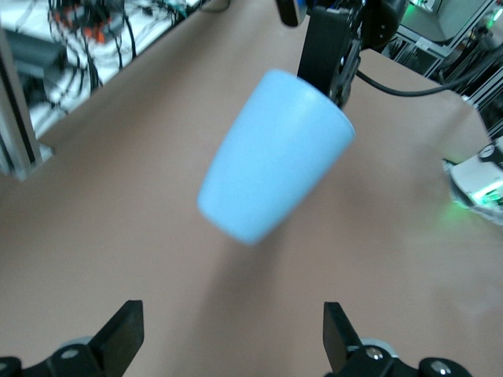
(1) My hand camera: how far up or down to the cup at (271, 157) from my aim?
a. 8 cm up
b. 8 cm down
Solution: a. 8 cm up
(2) how far left or right do the fingers have to go to be in line with the cup at (271, 157)
a. 2 cm right
b. 2 cm left
Solution: a. 2 cm right
(3) If the hand keeps moving straight where it points, how far until the fingertips are level with the cup at (271, 157)?
a. 6 cm
b. 11 cm
Solution: a. 6 cm
